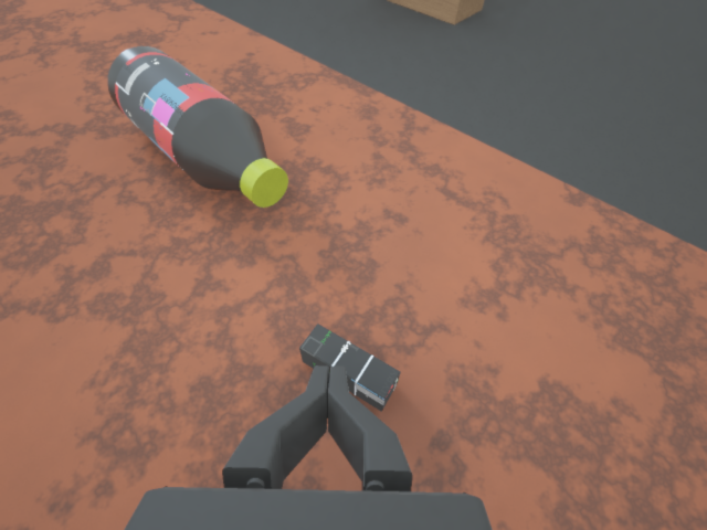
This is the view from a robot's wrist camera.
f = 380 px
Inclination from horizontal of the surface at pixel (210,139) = 40°
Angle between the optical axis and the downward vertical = 37°
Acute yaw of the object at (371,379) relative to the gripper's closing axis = 31°
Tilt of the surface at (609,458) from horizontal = 0°
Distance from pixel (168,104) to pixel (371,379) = 23.2 centimeters
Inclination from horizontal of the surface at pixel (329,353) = 0°
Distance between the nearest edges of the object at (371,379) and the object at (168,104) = 9.8 centimeters
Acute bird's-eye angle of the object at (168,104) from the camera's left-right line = 46°
